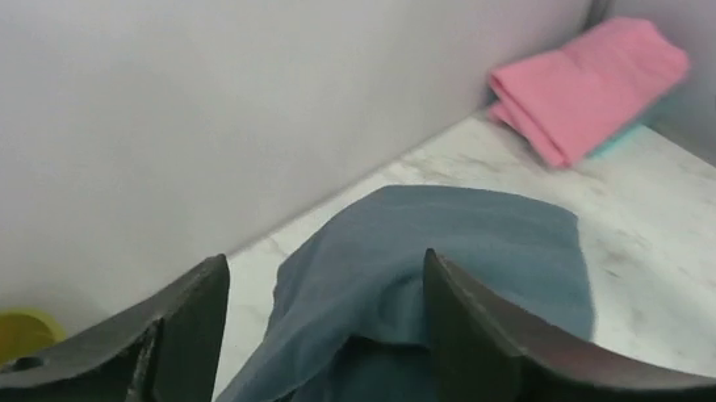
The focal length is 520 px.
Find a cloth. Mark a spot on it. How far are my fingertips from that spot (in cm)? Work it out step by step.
Where the fingertips would meet: at (322, 266), depth ≈ 14.9 cm
Cloth: at (566, 97), depth ≈ 78.4 cm
Forward = object depth - fingertip depth = 78.4 - 14.9 = 63.5 cm
Right of the fingertips ≈ 36.7 cm
Down from the fingertips ≈ -17.8 cm
Total distance = √(forward² + right² + down²) = √(63.5² + 36.7² + (-17.8)²) = 75.5 cm
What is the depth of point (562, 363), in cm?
7.4
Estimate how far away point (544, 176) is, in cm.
80.3
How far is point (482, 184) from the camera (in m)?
0.80
